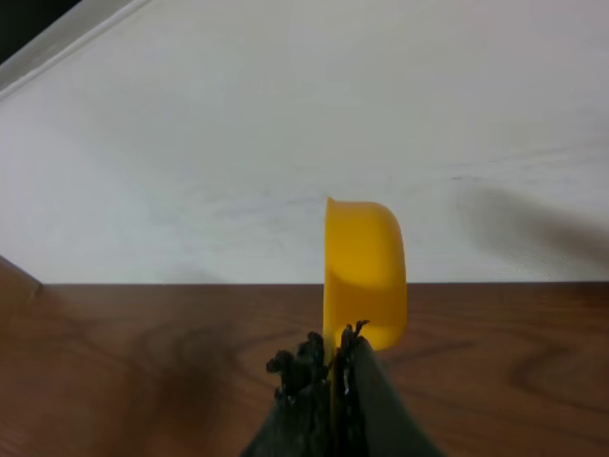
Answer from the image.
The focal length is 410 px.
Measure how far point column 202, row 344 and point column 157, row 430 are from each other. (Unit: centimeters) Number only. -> 11.3
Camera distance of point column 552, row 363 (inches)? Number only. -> 13.0
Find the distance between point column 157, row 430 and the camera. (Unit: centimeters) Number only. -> 50.1
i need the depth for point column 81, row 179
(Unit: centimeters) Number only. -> 53.5
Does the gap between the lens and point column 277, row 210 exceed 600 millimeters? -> No.
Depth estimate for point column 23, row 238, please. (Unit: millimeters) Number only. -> 792
